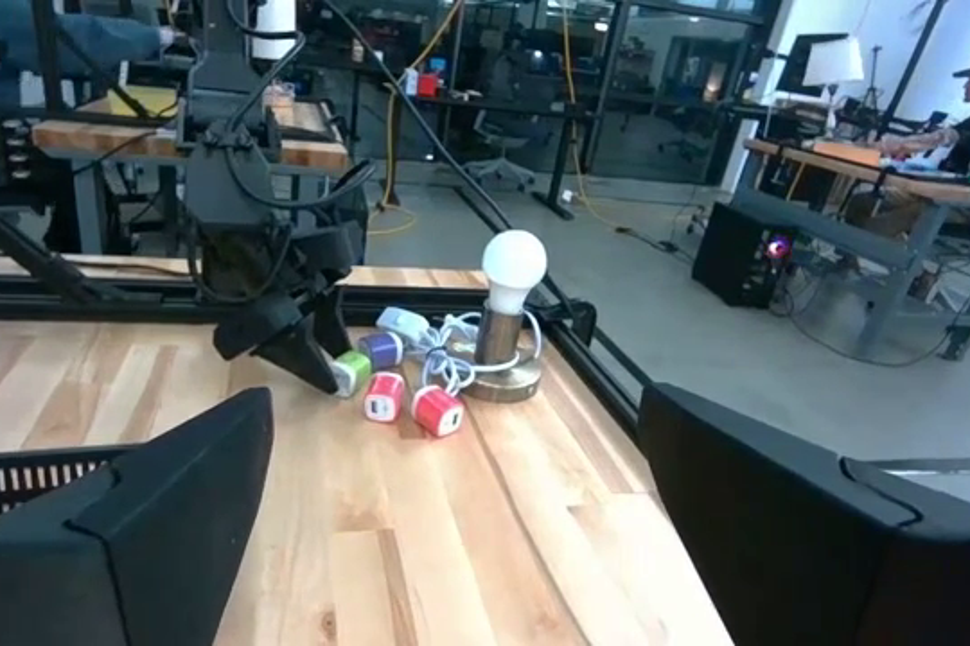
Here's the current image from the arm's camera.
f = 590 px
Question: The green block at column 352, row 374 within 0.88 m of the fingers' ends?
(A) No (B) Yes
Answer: (B)

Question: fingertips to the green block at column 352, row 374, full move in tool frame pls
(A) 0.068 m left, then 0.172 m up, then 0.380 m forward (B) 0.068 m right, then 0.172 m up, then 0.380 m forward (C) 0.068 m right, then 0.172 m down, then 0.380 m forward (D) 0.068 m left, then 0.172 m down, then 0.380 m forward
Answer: (D)

